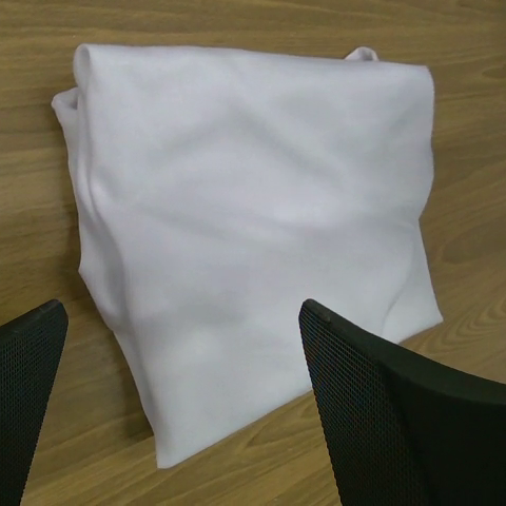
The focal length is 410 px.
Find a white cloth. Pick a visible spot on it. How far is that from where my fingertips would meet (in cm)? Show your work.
Where the fingertips would meet: pixel (180, 310), depth ≈ 14.9 cm
White cloth: pixel (250, 185), depth ≈ 21.8 cm
Ahead = object depth - fingertip depth = 21.8 - 14.9 = 6.9 cm
Right of the fingertips ≈ 3.4 cm
Down from the fingertips ≈ -5.7 cm
Straight-line distance = sqrt(ahead^2 + right^2 + down^2) = sqrt(6.9^2 + 3.4^2 + (-5.7)^2) = 9.6 cm
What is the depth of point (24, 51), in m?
0.19
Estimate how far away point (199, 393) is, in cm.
20.5
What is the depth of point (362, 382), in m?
0.09
